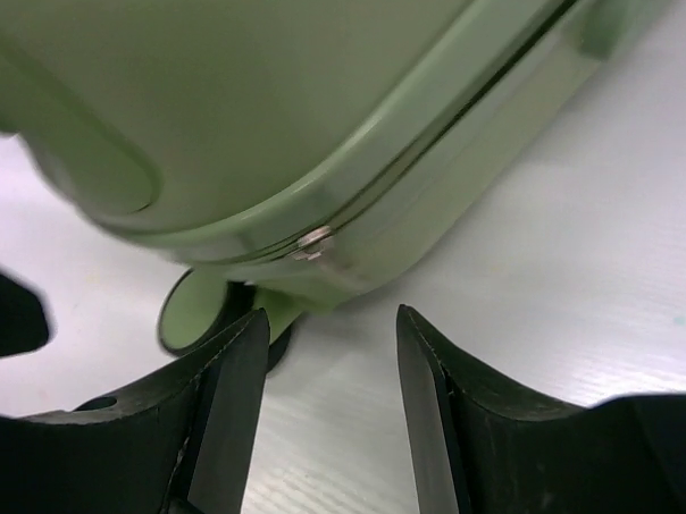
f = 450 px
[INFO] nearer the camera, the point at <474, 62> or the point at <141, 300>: The point at <474, 62>.
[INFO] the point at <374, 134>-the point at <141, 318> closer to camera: The point at <374, 134>.
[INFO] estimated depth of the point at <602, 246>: 21.0 centimetres.
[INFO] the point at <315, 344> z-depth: 24.7 centimetres.
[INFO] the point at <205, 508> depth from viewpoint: 8.2 centimetres.
